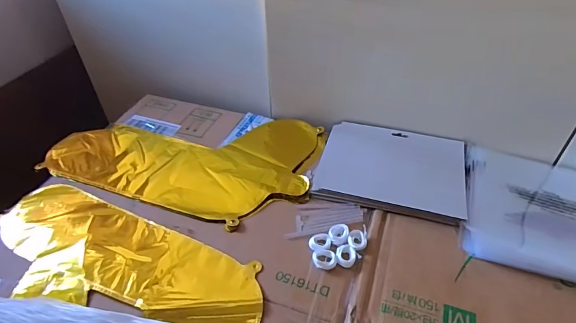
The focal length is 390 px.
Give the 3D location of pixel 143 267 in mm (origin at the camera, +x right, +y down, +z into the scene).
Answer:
(-173, 127, 466)

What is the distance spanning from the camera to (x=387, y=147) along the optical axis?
0.614 m

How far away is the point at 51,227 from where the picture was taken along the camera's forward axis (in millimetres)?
513

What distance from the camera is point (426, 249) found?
0.483m

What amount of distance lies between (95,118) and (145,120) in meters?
0.541

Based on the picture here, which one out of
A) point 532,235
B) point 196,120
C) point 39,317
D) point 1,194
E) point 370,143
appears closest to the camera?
point 39,317

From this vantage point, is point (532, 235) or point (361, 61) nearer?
point (532, 235)

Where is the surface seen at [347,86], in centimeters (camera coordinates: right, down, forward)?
(10.7, -13.5, 70.2)

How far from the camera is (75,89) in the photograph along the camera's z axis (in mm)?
1047

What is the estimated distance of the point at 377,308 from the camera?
0.426m

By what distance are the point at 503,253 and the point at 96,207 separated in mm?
531

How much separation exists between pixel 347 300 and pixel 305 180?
0.606 feet

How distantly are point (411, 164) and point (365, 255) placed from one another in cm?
18.4

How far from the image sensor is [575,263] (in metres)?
0.460

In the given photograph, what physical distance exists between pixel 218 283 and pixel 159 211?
0.473ft

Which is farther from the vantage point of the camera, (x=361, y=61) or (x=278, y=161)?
(x=361, y=61)

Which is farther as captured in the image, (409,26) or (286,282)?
(409,26)

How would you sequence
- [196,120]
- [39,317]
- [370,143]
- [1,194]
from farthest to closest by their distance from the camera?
[1,194] > [196,120] > [370,143] > [39,317]

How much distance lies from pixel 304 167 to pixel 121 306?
1.006 ft

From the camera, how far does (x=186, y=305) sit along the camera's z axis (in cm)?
43.4

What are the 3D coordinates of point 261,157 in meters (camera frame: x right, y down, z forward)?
(-0.041, -0.007, 0.608)

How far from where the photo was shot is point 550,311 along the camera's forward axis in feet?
1.393
